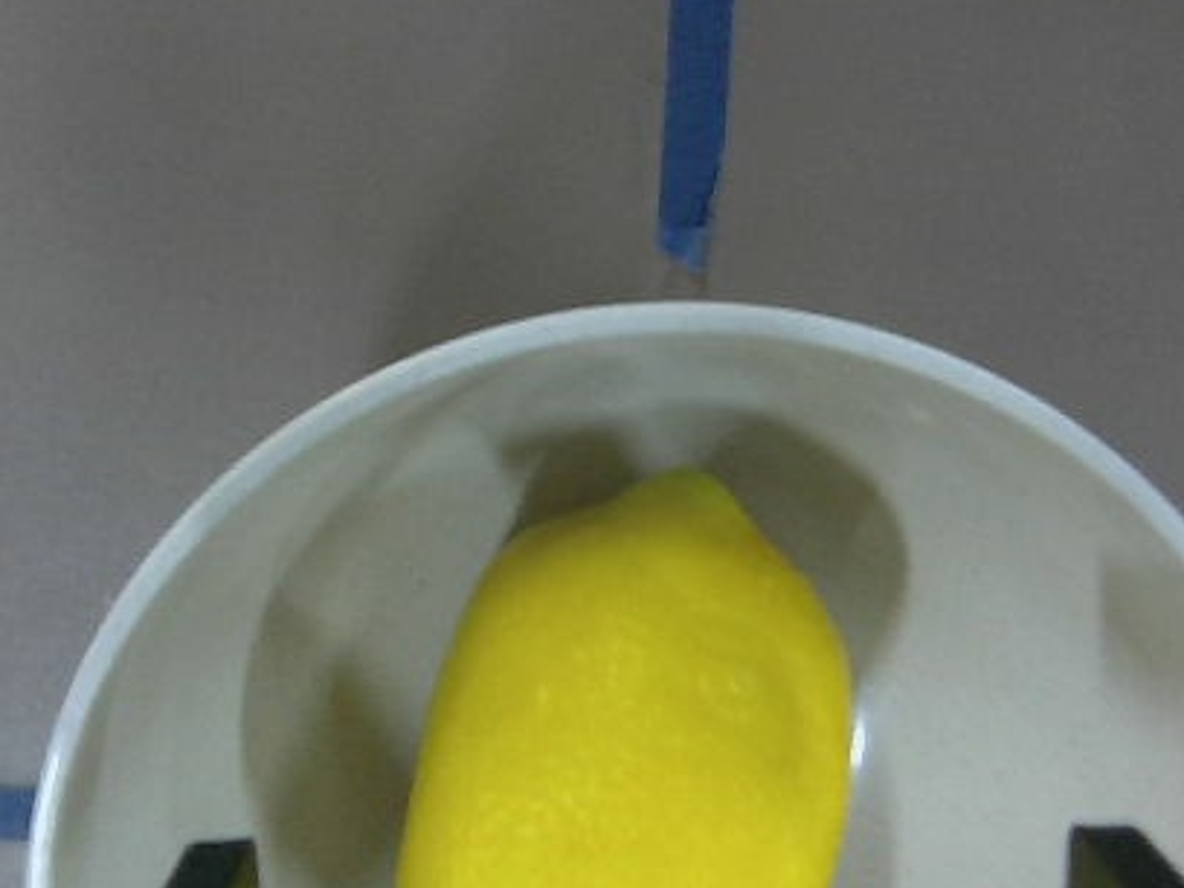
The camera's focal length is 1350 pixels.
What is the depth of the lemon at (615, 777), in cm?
17.7
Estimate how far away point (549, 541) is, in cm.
18.3
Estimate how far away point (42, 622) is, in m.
0.23
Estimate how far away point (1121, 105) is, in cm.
21.1
